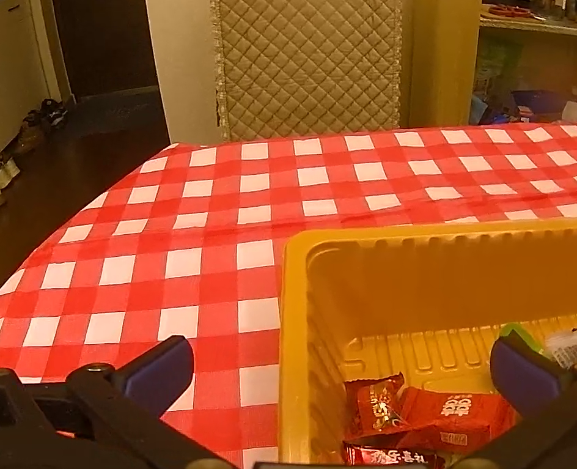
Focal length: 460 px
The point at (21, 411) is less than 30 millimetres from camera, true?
Nope
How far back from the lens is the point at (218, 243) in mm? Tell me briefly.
About 359 millimetres from the camera.
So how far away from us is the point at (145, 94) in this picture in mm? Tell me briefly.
Depth: 2786 millimetres.
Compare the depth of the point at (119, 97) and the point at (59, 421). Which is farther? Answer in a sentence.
I think the point at (119, 97).
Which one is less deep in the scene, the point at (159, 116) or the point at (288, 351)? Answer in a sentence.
The closer one is the point at (288, 351).
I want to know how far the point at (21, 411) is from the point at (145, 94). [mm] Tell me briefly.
roughly 3007 millimetres
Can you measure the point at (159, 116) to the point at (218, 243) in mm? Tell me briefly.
~2333 millimetres
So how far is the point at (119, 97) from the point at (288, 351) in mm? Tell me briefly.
About 3013 millimetres, straight-line.
